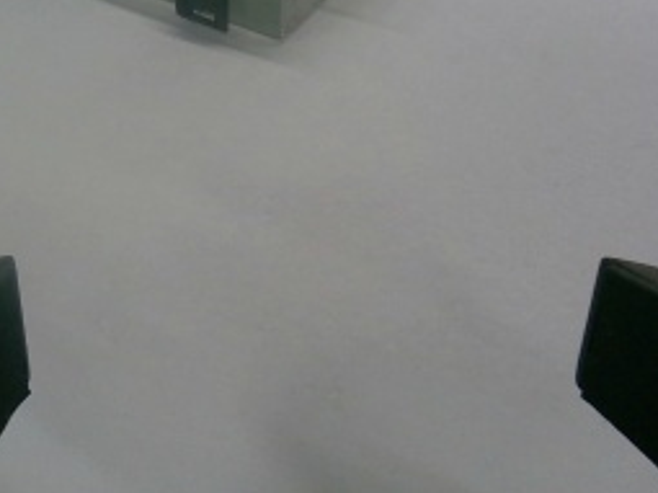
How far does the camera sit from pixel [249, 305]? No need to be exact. roughly 18 centimetres
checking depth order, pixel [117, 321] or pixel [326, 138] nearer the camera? pixel [117, 321]
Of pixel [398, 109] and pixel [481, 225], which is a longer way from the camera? pixel [398, 109]
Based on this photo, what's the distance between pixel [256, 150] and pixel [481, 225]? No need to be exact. roughly 9 centimetres
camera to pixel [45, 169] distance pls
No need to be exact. roughly 20 centimetres
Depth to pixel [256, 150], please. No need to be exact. roughly 22 centimetres
